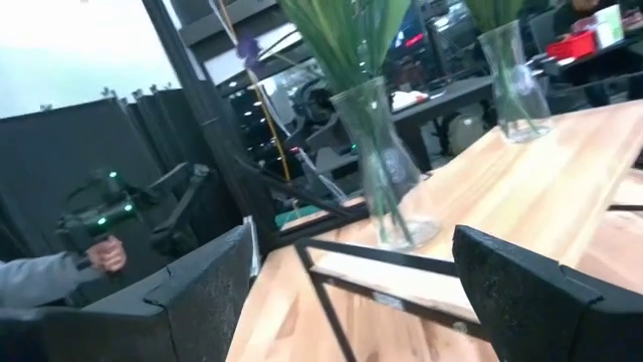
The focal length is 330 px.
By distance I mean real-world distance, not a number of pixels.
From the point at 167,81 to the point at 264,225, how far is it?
3082 mm

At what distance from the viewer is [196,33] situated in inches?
160.75

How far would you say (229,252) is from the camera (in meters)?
0.084

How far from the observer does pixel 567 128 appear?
15.69 inches

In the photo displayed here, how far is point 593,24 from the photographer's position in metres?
2.066

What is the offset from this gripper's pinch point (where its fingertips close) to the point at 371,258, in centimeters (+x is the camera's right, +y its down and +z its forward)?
(1.9, 3.4, 11.5)

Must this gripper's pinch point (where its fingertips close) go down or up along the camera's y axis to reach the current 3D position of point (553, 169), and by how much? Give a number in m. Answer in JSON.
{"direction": "up", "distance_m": 0.032}

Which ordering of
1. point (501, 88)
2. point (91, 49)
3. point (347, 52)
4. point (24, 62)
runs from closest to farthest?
1. point (347, 52)
2. point (501, 88)
3. point (24, 62)
4. point (91, 49)

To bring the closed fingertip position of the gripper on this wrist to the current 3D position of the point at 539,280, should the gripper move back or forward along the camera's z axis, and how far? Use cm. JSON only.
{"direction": "back", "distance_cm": 4.0}

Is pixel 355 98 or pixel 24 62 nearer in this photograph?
pixel 355 98

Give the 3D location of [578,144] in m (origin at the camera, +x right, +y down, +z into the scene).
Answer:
(0.265, -0.041, 0.342)

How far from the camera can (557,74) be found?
6.803ft

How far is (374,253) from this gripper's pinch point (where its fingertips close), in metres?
0.124

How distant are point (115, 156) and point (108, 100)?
1.647ft

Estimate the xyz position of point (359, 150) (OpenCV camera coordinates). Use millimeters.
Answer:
(26, -28, 278)

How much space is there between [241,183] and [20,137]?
219.0 cm

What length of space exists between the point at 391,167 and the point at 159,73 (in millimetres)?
3631

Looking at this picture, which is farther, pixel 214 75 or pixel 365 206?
pixel 214 75

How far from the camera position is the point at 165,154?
117.37 inches

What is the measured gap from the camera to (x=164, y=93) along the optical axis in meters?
3.120

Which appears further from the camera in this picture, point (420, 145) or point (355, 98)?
point (420, 145)

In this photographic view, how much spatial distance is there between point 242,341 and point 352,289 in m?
0.335

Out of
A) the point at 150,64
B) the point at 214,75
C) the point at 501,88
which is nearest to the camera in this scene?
the point at 501,88

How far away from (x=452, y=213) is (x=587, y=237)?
11.1 centimetres

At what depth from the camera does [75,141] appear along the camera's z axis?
92.33 inches

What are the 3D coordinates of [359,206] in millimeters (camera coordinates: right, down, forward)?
(81, 62, 852)

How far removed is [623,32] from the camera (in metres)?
2.044
